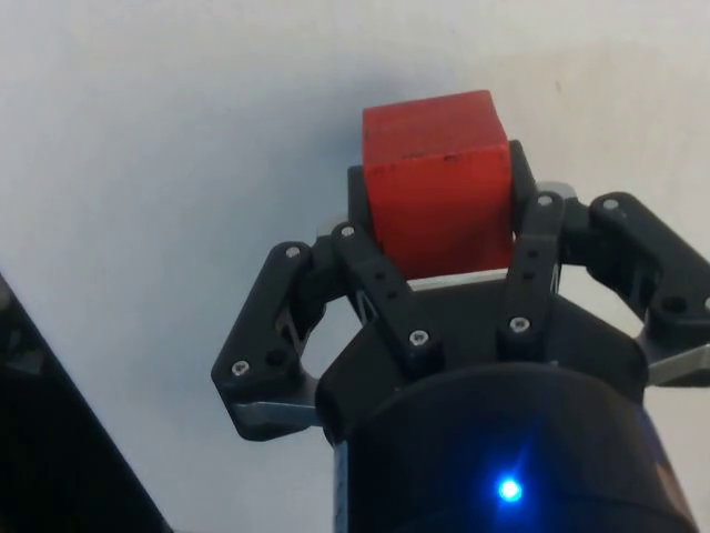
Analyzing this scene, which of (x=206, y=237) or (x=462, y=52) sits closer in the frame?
(x=462, y=52)

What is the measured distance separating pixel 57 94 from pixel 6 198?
0.249 feet

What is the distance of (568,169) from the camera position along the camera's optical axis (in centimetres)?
34.7

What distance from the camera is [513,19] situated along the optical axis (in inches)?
11.89

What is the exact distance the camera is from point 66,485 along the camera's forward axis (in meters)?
0.525

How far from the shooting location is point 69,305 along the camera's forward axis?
0.421 meters

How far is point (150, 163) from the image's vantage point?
1.165ft

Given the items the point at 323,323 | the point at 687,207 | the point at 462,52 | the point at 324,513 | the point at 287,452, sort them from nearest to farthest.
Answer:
the point at 462,52, the point at 687,207, the point at 323,323, the point at 287,452, the point at 324,513

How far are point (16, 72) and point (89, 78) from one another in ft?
0.116

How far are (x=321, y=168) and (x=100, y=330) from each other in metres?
0.189

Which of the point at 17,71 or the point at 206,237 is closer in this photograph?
the point at 17,71

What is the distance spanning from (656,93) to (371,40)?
0.137 m

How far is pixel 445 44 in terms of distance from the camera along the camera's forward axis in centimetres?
31.0

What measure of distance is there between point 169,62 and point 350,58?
86 millimetres

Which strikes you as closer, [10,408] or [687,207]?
[687,207]

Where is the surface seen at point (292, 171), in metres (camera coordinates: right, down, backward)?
(-0.034, -0.056, -0.355)

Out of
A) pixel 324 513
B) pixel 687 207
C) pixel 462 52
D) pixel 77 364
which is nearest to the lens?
pixel 462 52

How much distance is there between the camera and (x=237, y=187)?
1.187 feet

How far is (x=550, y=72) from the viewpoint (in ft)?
1.037

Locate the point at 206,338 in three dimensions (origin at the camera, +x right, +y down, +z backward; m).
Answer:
(-0.096, 0.038, -0.433)

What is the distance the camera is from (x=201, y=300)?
413mm

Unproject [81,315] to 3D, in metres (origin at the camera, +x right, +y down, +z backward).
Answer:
(-0.173, 0.023, -0.426)

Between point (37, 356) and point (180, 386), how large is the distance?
0.305ft
